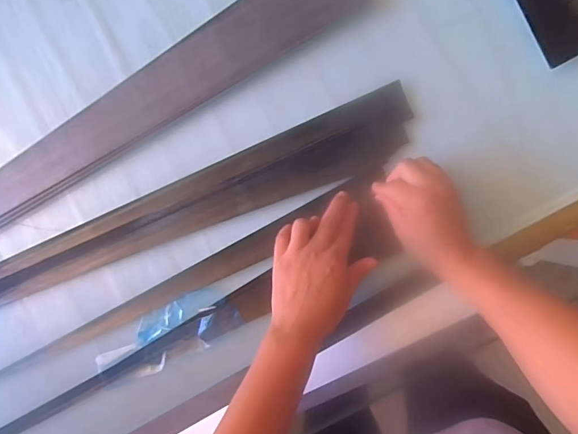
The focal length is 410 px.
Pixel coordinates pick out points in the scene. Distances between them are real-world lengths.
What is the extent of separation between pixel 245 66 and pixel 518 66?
325 millimetres

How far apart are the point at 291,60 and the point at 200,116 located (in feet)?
0.449

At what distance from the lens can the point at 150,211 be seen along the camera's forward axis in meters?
0.524

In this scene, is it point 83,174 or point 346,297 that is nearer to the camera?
point 346,297

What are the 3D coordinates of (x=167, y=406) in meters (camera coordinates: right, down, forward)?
(-0.154, 0.242, 0.518)

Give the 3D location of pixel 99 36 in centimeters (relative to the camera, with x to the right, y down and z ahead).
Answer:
(-25.5, -24.3, 55.8)

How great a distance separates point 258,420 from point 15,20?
61.5cm

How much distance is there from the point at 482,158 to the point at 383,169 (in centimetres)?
12.8

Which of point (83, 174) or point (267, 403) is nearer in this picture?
point (267, 403)

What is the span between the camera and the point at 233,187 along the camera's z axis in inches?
19.95

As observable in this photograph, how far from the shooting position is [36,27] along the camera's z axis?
575 millimetres

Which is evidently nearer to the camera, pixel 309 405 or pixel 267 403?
pixel 267 403

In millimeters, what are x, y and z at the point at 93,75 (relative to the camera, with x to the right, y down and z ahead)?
(-264, -190, 558)

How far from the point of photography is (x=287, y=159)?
20.06 inches

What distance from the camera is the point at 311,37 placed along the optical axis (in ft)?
1.697

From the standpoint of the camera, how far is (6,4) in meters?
0.579

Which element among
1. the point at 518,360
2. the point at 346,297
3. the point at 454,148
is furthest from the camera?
the point at 454,148

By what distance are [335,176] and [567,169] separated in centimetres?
26.9

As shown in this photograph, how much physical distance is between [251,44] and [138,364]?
42.6 centimetres

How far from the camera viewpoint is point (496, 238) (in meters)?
0.504

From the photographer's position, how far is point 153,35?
547mm

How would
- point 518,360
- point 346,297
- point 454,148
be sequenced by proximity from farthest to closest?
point 454,148
point 346,297
point 518,360

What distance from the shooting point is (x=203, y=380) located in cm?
50.5
